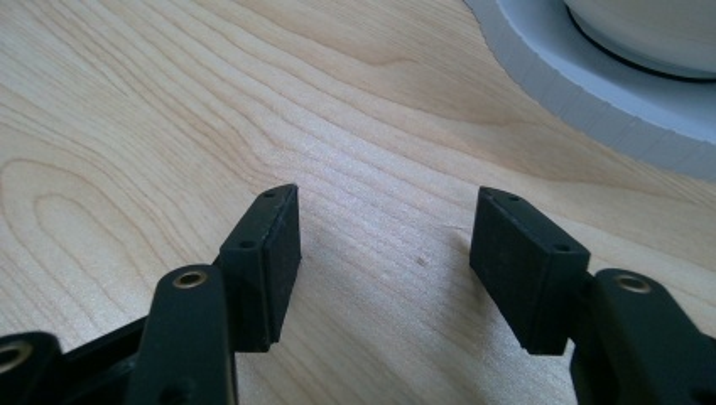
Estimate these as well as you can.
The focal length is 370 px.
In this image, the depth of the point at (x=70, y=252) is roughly 10.8 cm.
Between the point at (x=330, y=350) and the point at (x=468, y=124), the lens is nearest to the point at (x=330, y=350).
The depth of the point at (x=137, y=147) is 12.7 cm.
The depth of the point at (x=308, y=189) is 11.9 cm.
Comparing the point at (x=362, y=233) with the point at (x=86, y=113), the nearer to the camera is the point at (x=362, y=233).
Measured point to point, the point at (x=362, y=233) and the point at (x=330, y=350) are 3.4 cm apart.
